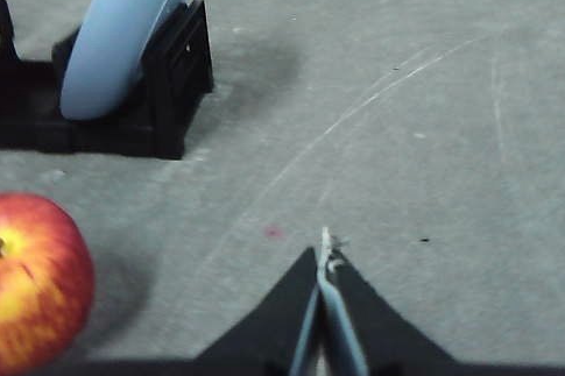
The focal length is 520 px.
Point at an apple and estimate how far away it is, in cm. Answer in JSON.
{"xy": [5, 284], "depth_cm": 19.6}
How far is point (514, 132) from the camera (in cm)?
40.9
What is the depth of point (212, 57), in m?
0.515
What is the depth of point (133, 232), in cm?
30.6
